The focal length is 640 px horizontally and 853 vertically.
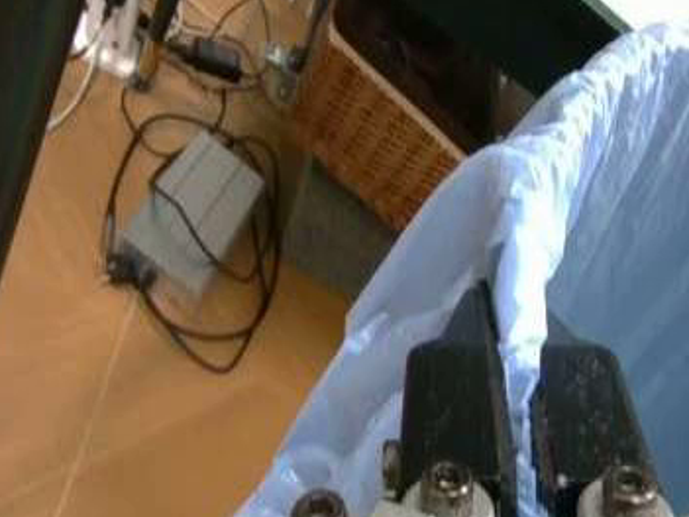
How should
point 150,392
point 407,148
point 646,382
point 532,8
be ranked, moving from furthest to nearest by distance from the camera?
point 407,148 → point 150,392 → point 532,8 → point 646,382

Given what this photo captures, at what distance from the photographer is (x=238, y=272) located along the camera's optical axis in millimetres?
1121

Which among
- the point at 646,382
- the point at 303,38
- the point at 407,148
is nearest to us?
the point at 646,382

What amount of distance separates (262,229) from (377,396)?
1.056 m

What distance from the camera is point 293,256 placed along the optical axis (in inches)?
46.38

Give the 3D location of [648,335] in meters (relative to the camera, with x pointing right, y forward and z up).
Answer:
(0.107, 0.209, -0.020)

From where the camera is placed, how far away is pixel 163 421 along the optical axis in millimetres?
939

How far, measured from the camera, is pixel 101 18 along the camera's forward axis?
3.814 feet

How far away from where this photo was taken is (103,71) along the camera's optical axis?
120.8 cm

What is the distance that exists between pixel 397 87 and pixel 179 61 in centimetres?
48.2

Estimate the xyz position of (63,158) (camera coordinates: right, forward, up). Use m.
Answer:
(-0.431, 1.088, 0.114)

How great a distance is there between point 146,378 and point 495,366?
91.7 cm

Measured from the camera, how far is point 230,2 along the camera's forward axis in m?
1.436

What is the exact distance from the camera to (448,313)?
5.32 inches

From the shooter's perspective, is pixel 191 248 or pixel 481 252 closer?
pixel 481 252

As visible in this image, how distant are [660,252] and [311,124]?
933mm

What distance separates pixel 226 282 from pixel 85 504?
1.164ft

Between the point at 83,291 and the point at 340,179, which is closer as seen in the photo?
the point at 83,291

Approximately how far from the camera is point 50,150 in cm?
108.5

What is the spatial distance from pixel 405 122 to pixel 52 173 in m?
0.549

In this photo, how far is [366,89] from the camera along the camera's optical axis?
1042 millimetres

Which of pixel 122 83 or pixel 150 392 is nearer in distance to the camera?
pixel 150 392

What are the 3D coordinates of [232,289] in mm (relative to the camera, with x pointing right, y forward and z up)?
(-180, 1097, -40)
